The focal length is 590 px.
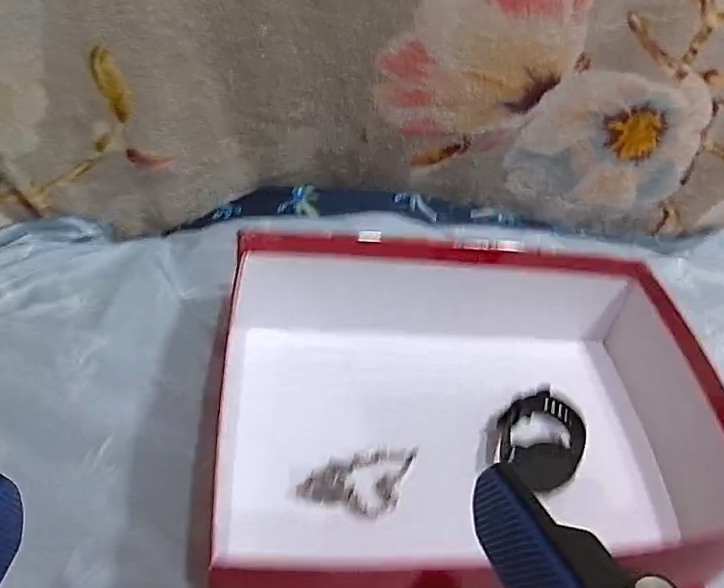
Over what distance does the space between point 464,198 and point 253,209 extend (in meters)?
0.204

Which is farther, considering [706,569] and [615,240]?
[615,240]

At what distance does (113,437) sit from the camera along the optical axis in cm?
35.4

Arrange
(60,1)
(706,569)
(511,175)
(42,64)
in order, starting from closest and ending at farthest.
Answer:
(706,569)
(60,1)
(42,64)
(511,175)

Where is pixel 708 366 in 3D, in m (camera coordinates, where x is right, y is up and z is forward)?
(0.249, -0.049, 0.366)

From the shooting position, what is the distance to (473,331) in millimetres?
474

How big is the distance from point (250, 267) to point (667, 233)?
19.44 inches

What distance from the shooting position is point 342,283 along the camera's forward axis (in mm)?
433

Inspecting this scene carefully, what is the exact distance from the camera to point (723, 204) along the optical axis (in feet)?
1.941

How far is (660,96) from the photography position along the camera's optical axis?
485 mm

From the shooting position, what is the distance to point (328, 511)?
13.34 inches

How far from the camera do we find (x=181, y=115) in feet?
1.517

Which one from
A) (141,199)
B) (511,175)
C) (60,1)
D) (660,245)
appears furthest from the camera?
(660,245)

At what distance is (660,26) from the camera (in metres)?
0.433

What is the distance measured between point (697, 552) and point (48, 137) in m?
0.572

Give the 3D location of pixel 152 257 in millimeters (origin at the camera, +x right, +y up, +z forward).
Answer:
(-180, 32, 486)

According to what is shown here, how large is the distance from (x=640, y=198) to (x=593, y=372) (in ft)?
0.738

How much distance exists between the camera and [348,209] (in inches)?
20.27

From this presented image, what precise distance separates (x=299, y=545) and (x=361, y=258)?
0.663ft

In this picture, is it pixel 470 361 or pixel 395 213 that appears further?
pixel 395 213

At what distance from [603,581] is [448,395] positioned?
1.170 ft

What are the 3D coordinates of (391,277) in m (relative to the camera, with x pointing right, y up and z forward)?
(0.022, 0.012, 0.434)

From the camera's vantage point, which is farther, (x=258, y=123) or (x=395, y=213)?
(x=395, y=213)
